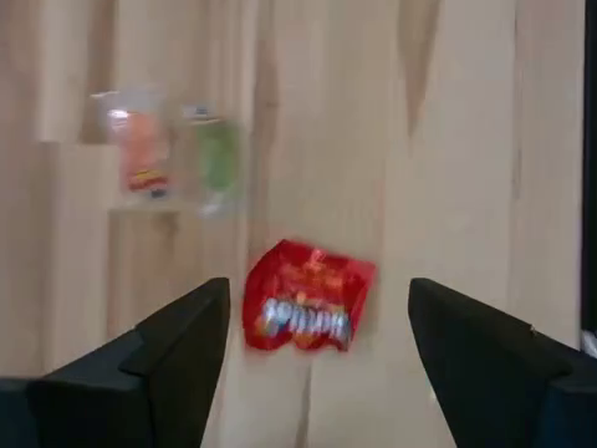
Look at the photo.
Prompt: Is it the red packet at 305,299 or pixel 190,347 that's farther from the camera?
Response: red packet at 305,299

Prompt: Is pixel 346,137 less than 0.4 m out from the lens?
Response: Yes.

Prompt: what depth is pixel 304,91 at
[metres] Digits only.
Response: 0.264

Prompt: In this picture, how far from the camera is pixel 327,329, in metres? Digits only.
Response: 0.244

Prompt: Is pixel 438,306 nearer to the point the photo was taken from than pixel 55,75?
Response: Yes.

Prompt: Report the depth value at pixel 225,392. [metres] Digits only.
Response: 0.254

